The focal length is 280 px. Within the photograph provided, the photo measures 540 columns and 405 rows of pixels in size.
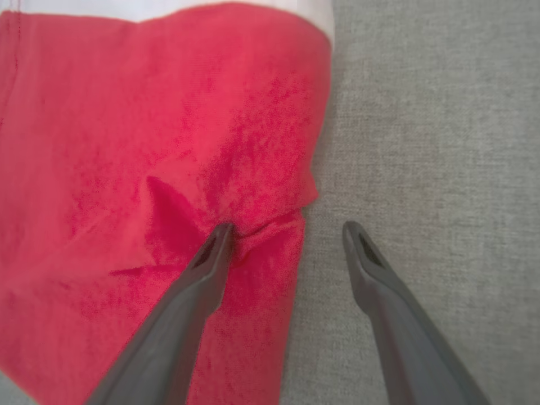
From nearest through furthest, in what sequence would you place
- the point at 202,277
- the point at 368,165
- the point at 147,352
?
the point at 147,352
the point at 202,277
the point at 368,165

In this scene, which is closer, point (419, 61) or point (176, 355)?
point (176, 355)

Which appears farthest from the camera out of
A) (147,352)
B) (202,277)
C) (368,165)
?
(368,165)

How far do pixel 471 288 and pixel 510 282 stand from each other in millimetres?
12

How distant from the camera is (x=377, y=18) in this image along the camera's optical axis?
0.119m

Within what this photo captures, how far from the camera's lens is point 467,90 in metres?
0.097

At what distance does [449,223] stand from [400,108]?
47 millimetres

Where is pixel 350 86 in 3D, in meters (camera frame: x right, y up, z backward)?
(0.034, 0.048, -0.115)

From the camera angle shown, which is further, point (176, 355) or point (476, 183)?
point (476, 183)

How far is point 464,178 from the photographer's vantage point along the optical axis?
91 mm

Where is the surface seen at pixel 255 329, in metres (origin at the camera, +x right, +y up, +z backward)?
(-0.006, -0.048, -0.103)

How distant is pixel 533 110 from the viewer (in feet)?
0.285

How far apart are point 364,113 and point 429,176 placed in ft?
0.117

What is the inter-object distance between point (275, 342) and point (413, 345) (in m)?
0.058

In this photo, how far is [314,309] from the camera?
10.2 centimetres

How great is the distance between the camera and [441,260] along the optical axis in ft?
0.289

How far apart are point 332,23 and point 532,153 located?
9.5 centimetres

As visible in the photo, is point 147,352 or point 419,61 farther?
point 419,61

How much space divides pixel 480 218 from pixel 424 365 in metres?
0.058

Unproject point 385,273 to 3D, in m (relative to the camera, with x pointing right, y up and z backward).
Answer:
(0.035, -0.022, -0.080)

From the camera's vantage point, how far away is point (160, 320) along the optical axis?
7.0 centimetres

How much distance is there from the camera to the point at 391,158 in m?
0.102

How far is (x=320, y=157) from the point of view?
0.113m
